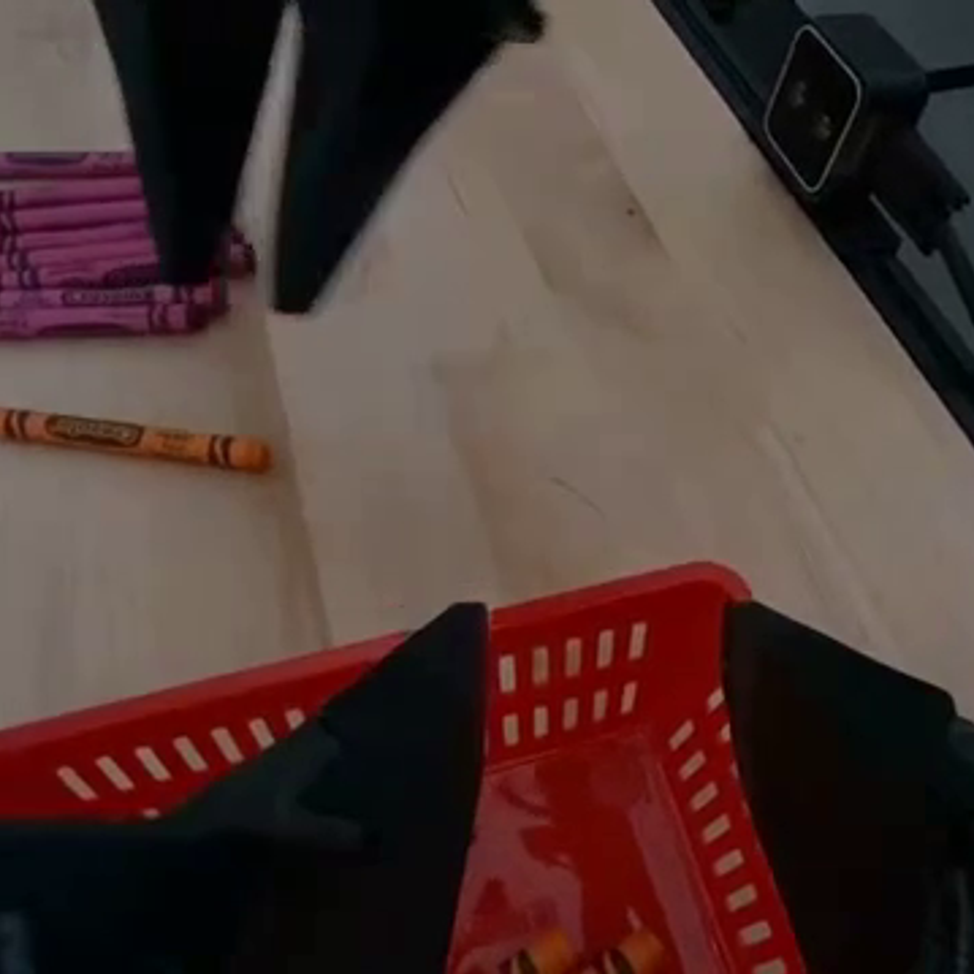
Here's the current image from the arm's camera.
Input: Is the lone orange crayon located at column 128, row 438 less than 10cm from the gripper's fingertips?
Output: No
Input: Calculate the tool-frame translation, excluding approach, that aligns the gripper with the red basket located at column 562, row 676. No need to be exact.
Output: Left by 0.01m and down by 0.05m
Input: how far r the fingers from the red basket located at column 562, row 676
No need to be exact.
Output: About 0.08m
